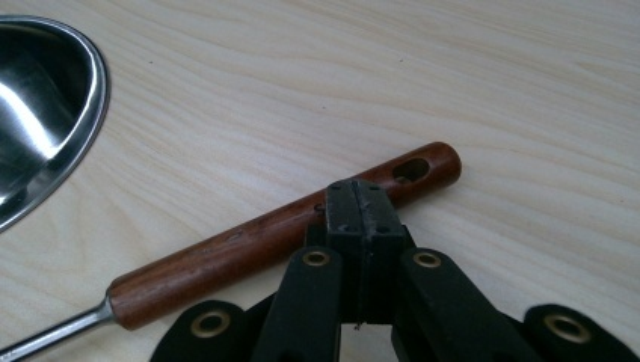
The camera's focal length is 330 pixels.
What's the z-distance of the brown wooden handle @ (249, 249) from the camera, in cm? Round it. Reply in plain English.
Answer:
Looking through the camera, the brown wooden handle @ (249, 249) is about 10 cm away.
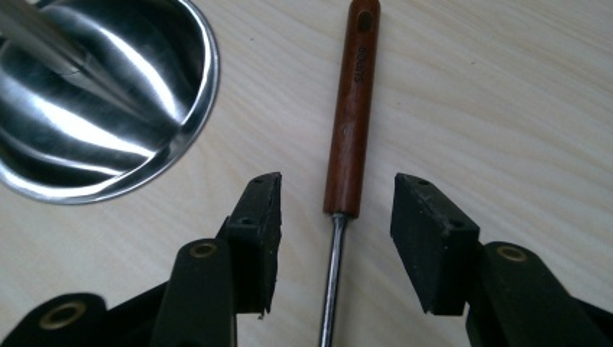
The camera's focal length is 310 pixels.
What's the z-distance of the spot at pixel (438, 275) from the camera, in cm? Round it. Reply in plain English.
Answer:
Looking through the camera, the spot at pixel (438, 275) is about 7 cm away.
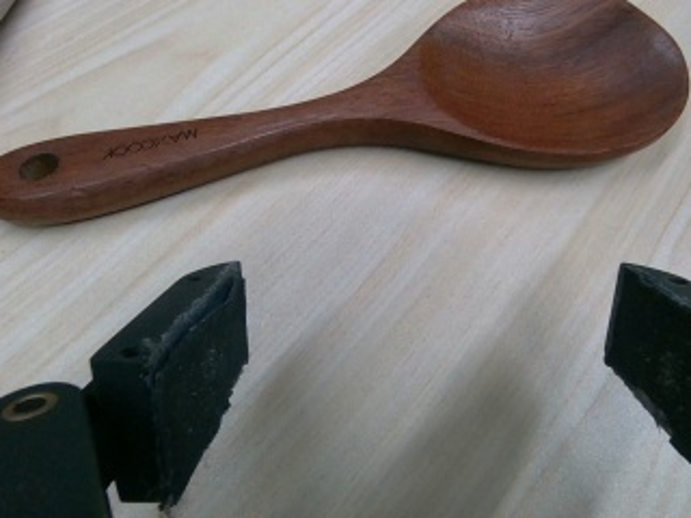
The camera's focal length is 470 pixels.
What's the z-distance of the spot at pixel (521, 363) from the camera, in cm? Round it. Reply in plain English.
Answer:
Looking through the camera, the spot at pixel (521, 363) is about 12 cm away.
